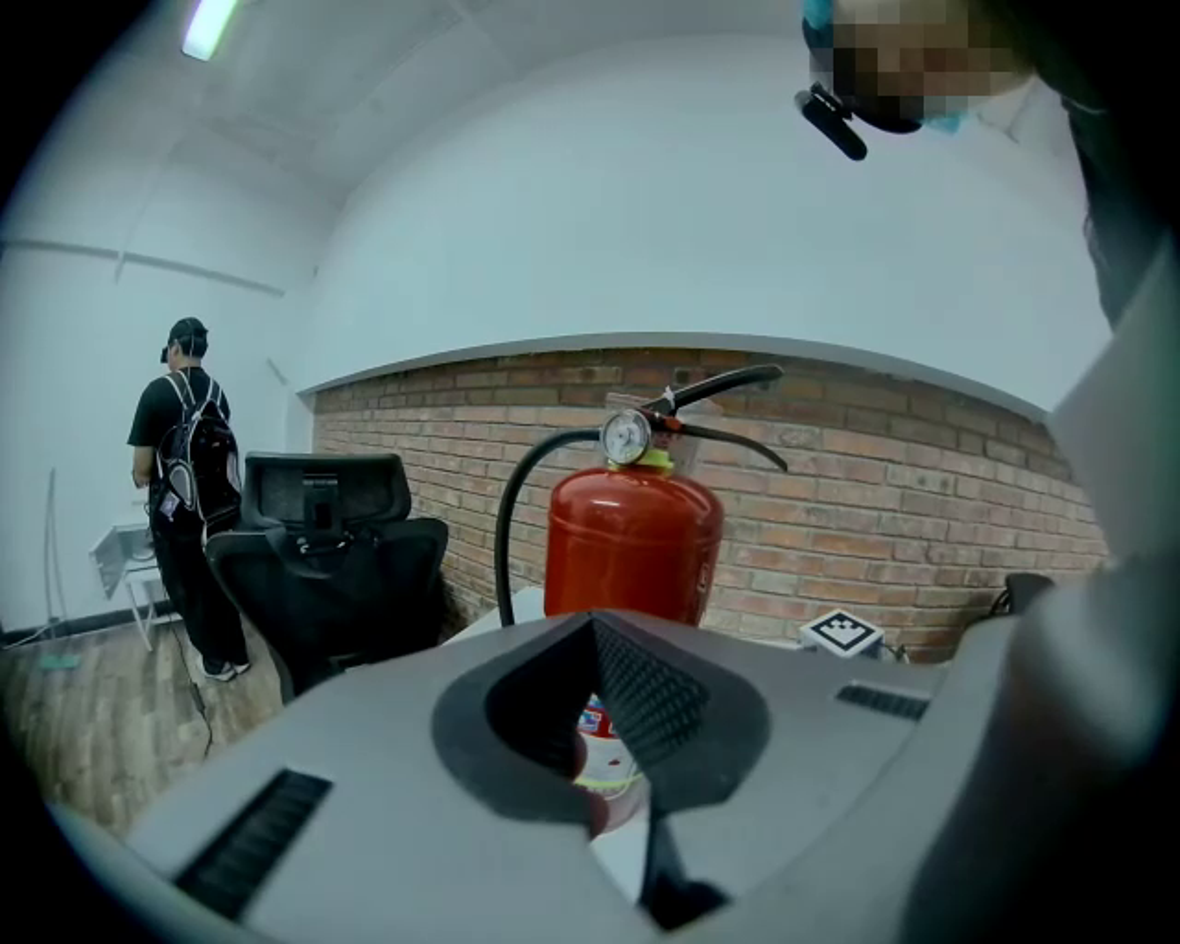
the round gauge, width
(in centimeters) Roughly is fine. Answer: 3
